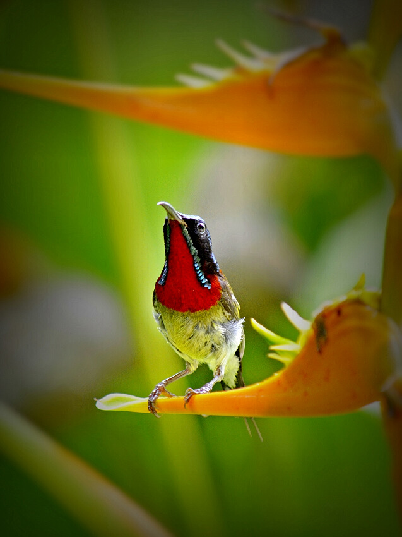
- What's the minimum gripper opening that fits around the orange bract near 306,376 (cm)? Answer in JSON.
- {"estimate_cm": 3.4}
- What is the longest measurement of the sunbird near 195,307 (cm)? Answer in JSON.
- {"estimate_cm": 9.2}
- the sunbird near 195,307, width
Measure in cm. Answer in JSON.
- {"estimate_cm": 3.1}
